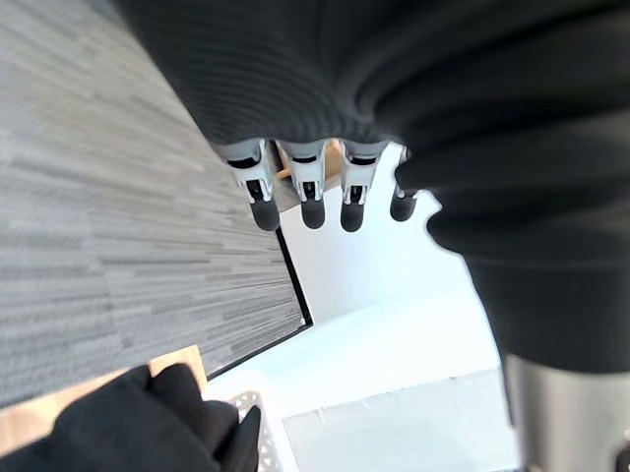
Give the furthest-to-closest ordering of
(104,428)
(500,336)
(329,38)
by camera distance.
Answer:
1. (104,428)
2. (500,336)
3. (329,38)

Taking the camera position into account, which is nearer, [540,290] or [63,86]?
[540,290]

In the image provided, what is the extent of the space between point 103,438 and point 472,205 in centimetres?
14.7

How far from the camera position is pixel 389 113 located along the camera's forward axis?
6.2cm

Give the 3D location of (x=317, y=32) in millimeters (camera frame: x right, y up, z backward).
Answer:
(-1, 39, -55)

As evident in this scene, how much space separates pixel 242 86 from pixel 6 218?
112.4 centimetres

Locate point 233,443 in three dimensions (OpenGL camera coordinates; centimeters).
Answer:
(-4.4, -9.8, -14.7)

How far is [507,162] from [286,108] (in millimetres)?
51

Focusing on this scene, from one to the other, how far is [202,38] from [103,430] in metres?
0.137

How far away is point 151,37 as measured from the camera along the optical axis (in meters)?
0.061

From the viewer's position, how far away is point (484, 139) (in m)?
0.053

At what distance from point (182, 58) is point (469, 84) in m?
0.058

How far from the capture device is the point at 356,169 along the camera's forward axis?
0.451 feet

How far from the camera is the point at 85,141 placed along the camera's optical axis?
1.097m

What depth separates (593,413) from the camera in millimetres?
68

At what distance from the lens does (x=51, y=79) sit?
105.8cm

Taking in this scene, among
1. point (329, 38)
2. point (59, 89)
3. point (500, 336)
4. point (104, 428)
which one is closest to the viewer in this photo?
point (329, 38)

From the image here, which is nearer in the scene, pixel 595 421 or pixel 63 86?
pixel 595 421

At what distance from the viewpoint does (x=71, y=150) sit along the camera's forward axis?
103.7cm

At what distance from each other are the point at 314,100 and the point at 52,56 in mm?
1574

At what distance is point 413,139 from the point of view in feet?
0.205

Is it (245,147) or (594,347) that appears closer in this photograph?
(594,347)

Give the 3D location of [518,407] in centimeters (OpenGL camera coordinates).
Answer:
(5.2, -4.3, -8.0)
